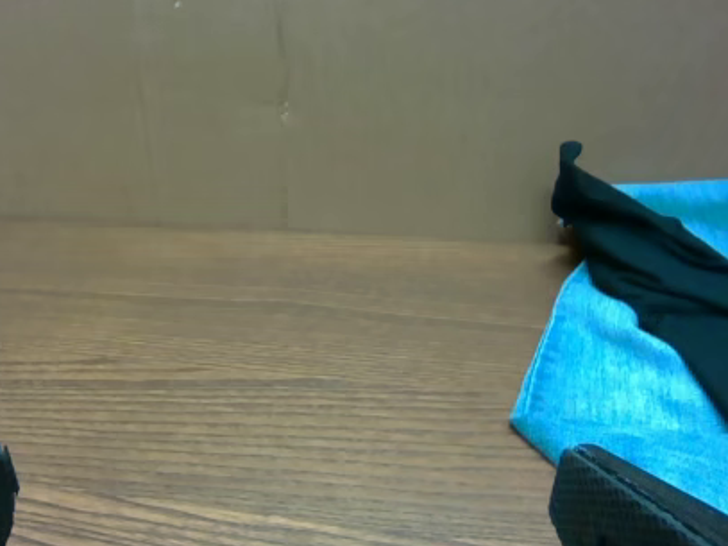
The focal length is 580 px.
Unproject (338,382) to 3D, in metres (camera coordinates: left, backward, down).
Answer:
(0.019, -0.409, 0.076)

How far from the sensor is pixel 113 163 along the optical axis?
0.611 metres

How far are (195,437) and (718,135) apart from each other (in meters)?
0.532

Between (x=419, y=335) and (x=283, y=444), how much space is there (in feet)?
0.513

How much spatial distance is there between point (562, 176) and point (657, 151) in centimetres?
10.9

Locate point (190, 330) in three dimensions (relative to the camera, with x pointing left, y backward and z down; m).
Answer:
(0.141, -0.456, 0.046)

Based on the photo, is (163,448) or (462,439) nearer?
(163,448)

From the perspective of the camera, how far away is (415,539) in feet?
0.990

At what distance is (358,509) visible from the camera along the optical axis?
1.034 feet

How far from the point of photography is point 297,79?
56.3cm

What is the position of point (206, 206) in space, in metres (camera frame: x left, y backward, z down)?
(0.177, -0.631, -0.074)

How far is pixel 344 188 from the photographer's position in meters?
0.614

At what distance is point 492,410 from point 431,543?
0.375 ft

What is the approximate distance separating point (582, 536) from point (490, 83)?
20.54 inches

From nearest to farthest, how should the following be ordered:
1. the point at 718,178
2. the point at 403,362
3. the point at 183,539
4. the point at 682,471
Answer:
the point at 183,539, the point at 682,471, the point at 403,362, the point at 718,178

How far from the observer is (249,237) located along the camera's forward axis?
0.623 m

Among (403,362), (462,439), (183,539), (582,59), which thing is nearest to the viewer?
(183,539)

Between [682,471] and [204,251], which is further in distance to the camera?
[204,251]

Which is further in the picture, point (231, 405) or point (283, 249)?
point (283, 249)

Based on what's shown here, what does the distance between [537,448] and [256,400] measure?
17.7 cm

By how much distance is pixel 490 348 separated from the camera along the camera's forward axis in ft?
1.497

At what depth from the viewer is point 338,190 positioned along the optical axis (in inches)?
24.24

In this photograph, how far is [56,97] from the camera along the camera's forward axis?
1.897 ft
